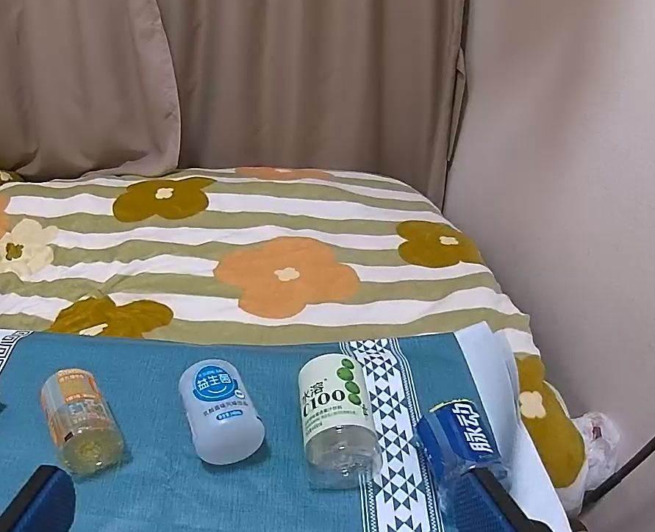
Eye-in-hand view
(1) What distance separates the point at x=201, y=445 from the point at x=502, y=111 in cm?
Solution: ~118.5 centimetres
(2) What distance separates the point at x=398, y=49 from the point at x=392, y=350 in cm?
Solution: ~118.3 centimetres
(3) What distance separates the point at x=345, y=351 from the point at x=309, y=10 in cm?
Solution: ~115.7 centimetres
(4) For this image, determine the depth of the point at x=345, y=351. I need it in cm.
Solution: ~50.8 centimetres
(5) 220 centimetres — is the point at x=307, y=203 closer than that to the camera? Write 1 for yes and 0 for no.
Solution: 1
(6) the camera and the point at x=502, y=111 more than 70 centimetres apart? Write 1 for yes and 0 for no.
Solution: 1
